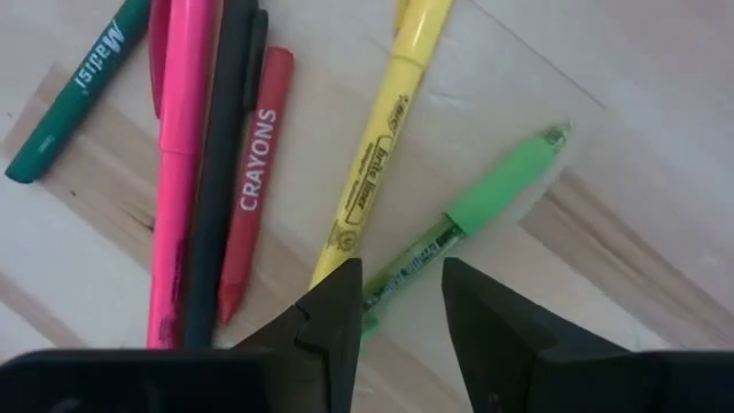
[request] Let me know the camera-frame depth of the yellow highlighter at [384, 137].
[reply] 110 millimeters, roughly.
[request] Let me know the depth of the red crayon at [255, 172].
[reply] 114 millimeters, roughly.
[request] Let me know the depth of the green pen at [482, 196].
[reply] 110 millimeters, roughly.
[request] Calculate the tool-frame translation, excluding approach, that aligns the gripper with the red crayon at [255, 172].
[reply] It's 45 millimeters left and 26 millimeters up in the gripper's frame.
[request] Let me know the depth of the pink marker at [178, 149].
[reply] 113 millimeters, roughly.
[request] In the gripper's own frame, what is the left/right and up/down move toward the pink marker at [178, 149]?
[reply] Shift 68 millimeters left and 33 millimeters up.
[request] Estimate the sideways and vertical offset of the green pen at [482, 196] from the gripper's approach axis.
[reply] The alignment correction needed for the green pen at [482, 196] in gripper coordinates is 23 millimeters right and 20 millimeters up.
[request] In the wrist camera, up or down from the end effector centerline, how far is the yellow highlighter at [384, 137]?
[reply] Nudge it 37 millimeters up.
